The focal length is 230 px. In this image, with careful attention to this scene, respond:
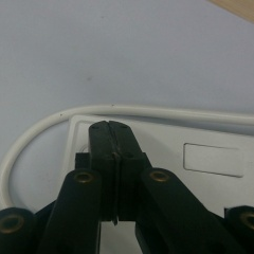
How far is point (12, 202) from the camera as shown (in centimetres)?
12.5

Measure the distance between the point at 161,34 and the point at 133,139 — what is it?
12.1 centimetres

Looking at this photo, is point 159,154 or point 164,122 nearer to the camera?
point 159,154

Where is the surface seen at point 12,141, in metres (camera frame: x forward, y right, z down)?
(0.141, -0.075, 0.009)

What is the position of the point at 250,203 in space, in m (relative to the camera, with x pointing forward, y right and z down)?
(0.123, 0.059, 0.037)

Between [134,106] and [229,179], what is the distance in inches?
2.53

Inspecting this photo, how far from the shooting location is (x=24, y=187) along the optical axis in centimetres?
13.0

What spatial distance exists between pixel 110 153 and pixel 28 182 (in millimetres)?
80

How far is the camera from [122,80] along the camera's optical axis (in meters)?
0.164

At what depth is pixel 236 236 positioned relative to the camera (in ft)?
0.197

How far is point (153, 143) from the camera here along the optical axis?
4.94 inches

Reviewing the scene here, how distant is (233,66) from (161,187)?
0.141 m

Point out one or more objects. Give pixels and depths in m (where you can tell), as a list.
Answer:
- cable (22,145)
- power strip (202,159): 0.126 m

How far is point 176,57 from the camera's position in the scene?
175 millimetres

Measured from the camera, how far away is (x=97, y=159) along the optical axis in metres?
0.075

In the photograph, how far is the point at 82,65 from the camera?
0.164 metres

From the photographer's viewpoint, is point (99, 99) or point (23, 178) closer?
point (23, 178)

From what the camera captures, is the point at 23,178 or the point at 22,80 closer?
the point at 23,178
